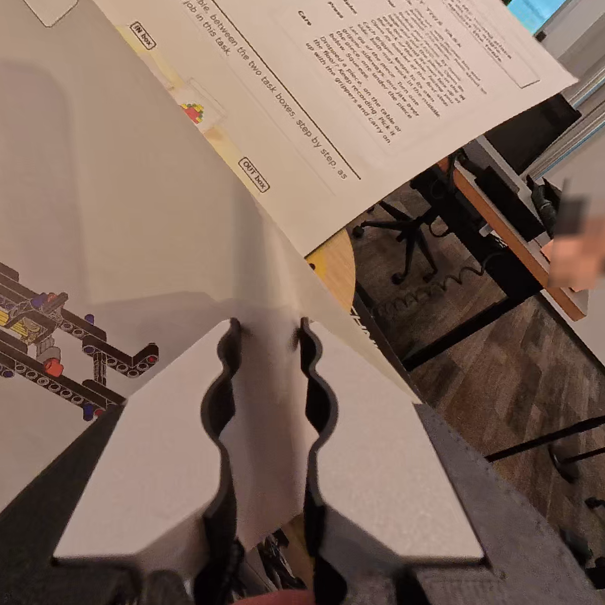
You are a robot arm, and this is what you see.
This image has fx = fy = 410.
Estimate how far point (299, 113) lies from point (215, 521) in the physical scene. about 16.2 cm
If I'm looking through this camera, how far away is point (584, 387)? about 350.0 cm
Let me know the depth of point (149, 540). about 5.8 cm
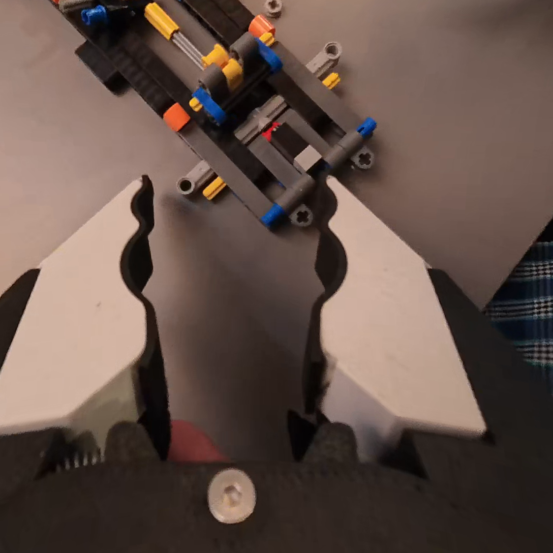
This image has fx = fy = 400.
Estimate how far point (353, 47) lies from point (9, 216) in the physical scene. about 16.1 cm
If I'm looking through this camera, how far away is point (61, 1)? about 13.7 cm
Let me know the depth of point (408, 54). about 16.6 cm
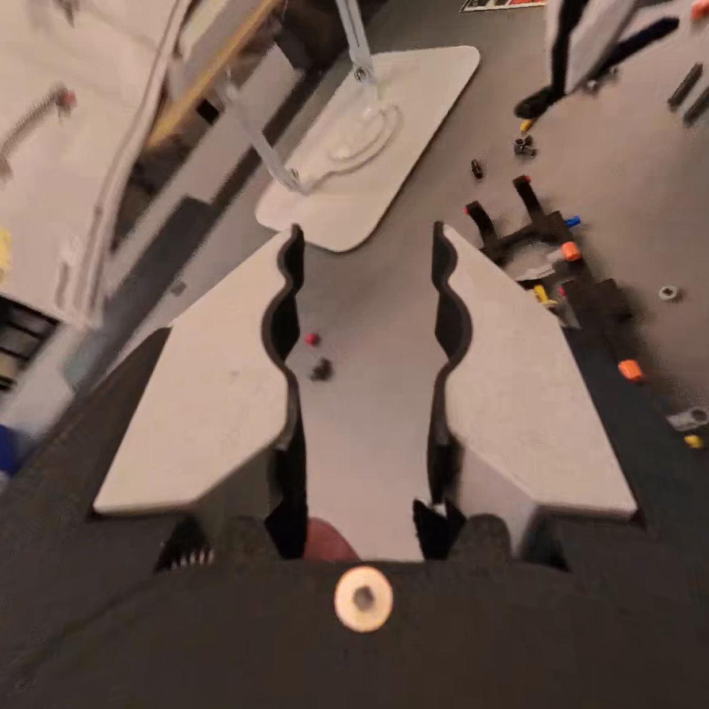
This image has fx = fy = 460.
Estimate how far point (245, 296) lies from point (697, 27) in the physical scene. about 35.6 cm
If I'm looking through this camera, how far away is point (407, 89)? about 39.9 cm
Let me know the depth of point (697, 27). about 26.1 cm
